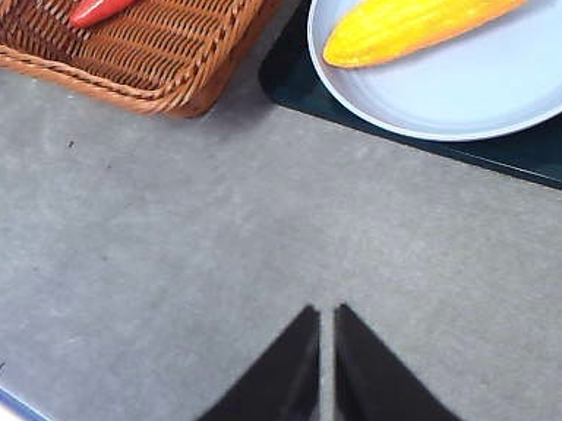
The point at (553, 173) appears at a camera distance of 34.2 centimeters.
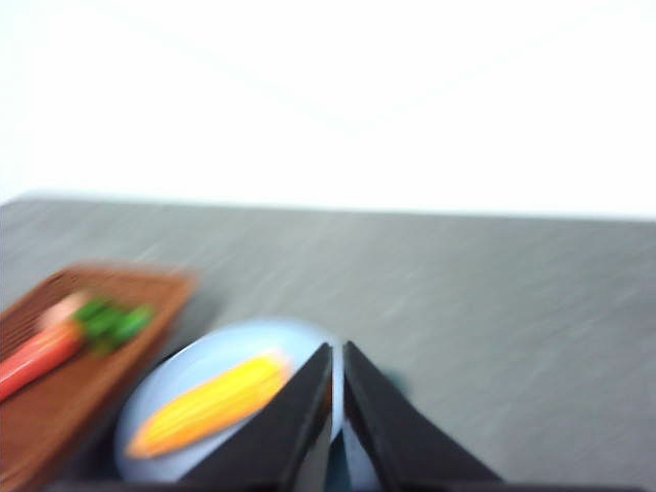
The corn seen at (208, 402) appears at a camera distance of 40.9 centimeters.
